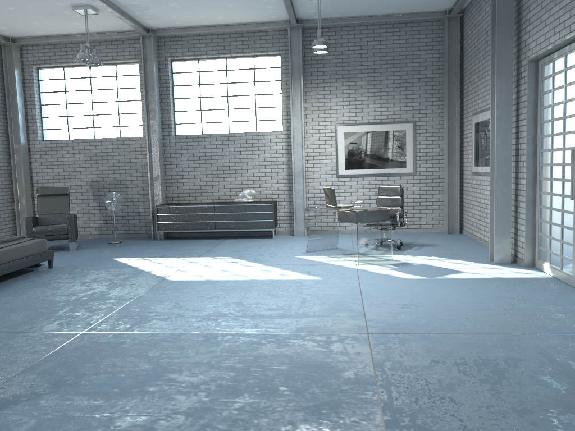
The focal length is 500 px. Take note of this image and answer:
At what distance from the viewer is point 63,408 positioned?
2801 mm

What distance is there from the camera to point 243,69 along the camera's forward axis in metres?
9.72

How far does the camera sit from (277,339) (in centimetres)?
383

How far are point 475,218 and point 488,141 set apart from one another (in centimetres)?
146

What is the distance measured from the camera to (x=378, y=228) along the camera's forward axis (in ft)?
22.0

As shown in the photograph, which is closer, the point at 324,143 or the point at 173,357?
the point at 173,357

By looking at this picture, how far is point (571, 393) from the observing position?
9.15ft

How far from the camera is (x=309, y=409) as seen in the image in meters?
2.70

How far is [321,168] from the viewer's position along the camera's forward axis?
9.57 m

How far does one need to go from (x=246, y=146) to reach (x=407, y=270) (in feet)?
15.3

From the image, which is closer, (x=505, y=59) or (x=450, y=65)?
(x=505, y=59)

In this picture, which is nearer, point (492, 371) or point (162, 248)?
point (492, 371)

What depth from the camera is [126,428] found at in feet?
8.41

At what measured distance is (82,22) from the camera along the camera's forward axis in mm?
8847

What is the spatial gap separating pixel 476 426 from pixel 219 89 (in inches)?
333

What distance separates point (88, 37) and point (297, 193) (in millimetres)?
4444

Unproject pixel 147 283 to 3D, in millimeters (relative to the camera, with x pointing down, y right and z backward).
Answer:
(803, -1663, -5909)

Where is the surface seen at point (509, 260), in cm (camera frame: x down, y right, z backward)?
(58, 282, -634)

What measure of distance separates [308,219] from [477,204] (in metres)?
2.84

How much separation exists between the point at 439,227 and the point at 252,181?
3.68 metres

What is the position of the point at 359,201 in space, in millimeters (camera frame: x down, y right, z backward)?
(-264, 1384, -9553)

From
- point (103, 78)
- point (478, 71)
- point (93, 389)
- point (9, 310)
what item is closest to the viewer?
point (93, 389)

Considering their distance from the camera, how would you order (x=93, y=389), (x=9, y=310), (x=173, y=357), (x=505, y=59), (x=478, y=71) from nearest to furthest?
(x=93, y=389) → (x=173, y=357) → (x=9, y=310) → (x=505, y=59) → (x=478, y=71)
